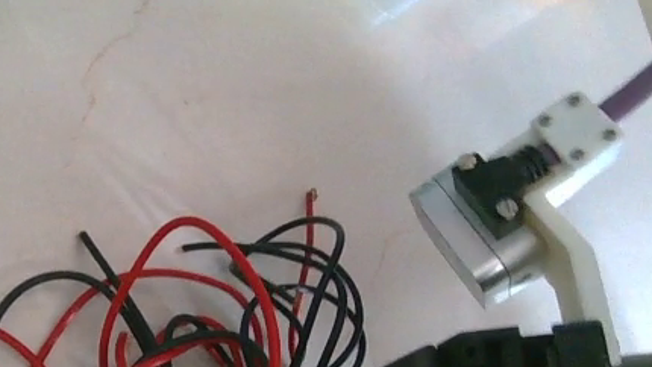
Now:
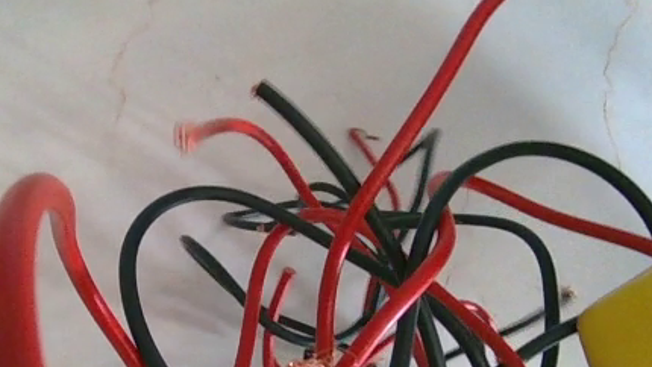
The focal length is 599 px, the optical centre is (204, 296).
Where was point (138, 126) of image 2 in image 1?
[101, 134]
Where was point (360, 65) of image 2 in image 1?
[316, 121]
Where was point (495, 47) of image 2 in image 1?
[435, 131]
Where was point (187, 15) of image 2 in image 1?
[170, 34]
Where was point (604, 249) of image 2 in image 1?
hidden
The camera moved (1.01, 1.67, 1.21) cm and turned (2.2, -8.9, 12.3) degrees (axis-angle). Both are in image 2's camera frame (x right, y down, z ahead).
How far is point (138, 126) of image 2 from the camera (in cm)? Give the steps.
Same point in image 1: (101, 134)
Lens distortion: small
Without the rotation = (101, 134) rotated by (-2.2, 8.9, -12.3) degrees = (166, 176)
Disparity in y = 176 - 126 = 50 px
Pixels from centre = 176 - 296 = -120 px
Depth = (focal length * move down - pixels from centre * move ahead) / disparity = (599 * 1.67 - (-120) * 1.21) / 50 = (1000.33 - (-145.2)) / 50 = 1145.53 / 50 = 22.9 cm
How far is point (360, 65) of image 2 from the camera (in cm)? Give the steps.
Same point in image 1: (316, 121)
Lens distortion: small
Without the rotation = (316, 121) rotated by (-2.2, 8.9, -12.3) degrees = (374, 109)
Disparity in y = 109 - 65 = 44 px
Pixels from centre = 109 - 296 = -187 px
Depth = (focal length * move down - pixels from centre * move ahead) / disparity = (599 * 1.67 - (-187) * 1.21) / 44 = (1000.33 - (-226.27)) / 44 = 1226.6 / 44 = 27.9 cm
